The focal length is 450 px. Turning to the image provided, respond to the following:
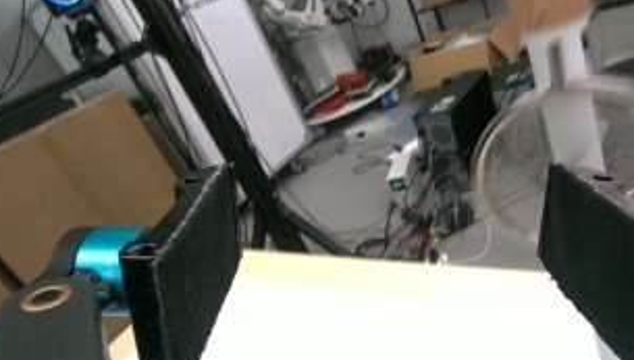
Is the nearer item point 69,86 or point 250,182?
point 69,86

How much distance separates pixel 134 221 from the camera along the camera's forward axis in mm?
2124

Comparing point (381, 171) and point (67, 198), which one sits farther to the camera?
point (381, 171)

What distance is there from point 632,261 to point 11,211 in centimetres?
213.4

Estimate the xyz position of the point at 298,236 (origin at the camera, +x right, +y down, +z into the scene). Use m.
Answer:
(-0.065, 0.202, 1.640)

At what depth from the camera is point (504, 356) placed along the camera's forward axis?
1.232ft

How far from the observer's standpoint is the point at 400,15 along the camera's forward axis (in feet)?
10.901

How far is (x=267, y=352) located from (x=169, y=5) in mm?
1192

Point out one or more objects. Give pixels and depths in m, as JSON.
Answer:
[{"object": "white board", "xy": [235, 50], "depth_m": 2.496}]

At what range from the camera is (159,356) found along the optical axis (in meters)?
0.070

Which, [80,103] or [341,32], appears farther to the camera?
[341,32]

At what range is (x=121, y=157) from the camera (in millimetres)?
2100

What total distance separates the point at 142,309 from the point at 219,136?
151.6cm

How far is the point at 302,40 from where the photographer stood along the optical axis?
3.146 m

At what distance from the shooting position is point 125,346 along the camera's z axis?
0.674m

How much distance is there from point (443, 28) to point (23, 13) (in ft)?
8.709

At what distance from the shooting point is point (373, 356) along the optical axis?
0.444 m

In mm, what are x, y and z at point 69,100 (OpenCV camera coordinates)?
(-1161, -373, 2177)
